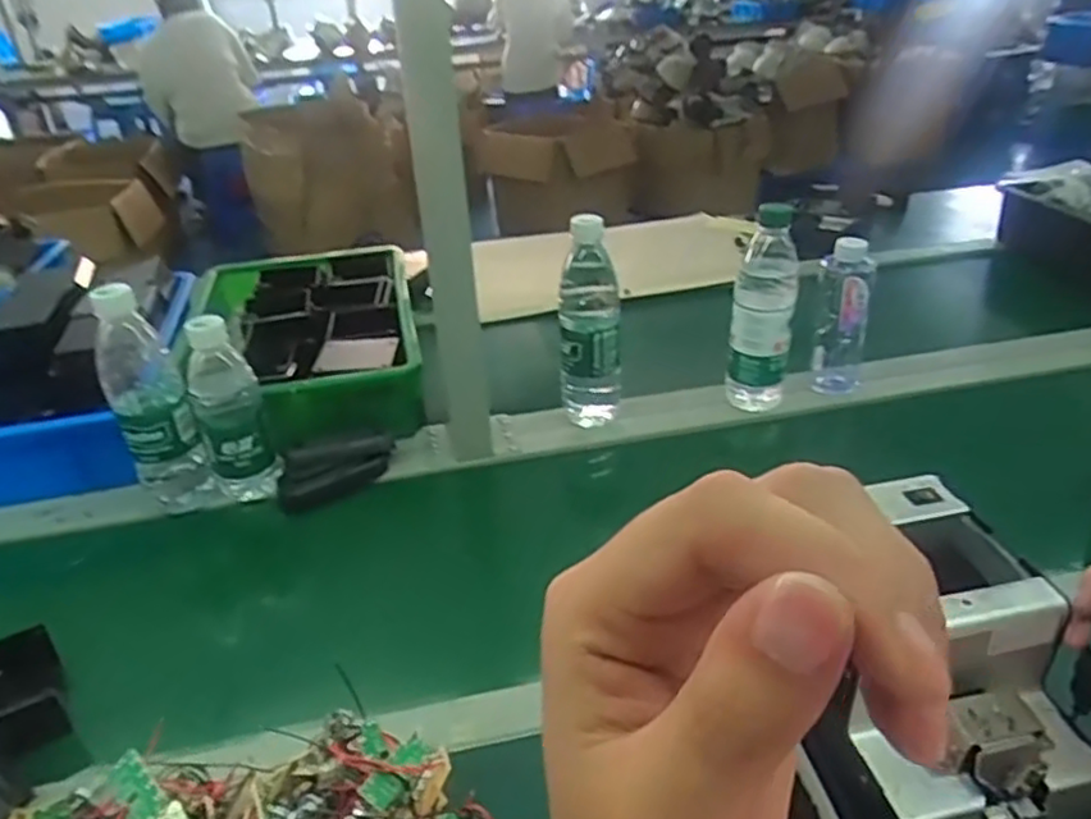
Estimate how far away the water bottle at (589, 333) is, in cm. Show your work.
Opposite edges: (589, 213), (589, 427)
Real span ≈ 23.2 cm
Span in the image = 427 - 213 = 214 px
Focal length ≈ 790 px
Distance = focal length · real span / span in the image = 790 · 23.2 / 214 = 85.6 cm
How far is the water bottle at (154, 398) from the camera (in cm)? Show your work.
Opposite edges: (101, 284), (191, 511)
Real span ≈ 23.1 cm
Span in the image = √((191 - 101)² + (511 - 284)²) = 244 px
Distance = focal length · real span / span in the image = 790 · 23.1 / 244 = 74.8 cm
